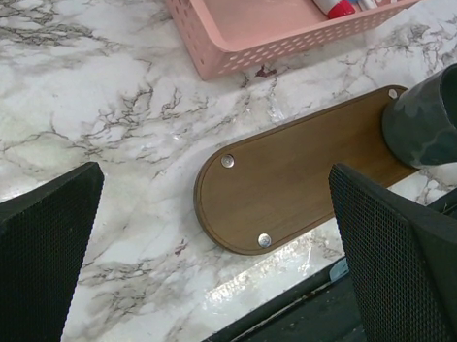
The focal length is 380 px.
The remaining forward travel before the fingers are even with the pink basket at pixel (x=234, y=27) is twenty-seven centimetres.
Ignoring sideways offset, the mug at pixel (x=452, y=134) is ahead of the fingertips along the approach axis by thirteen centimetres.
I need to move sideways to line up with the pink basket, and the move is one centimetre right.
The mug at pixel (x=452, y=134) is positioned to the gripper's right.
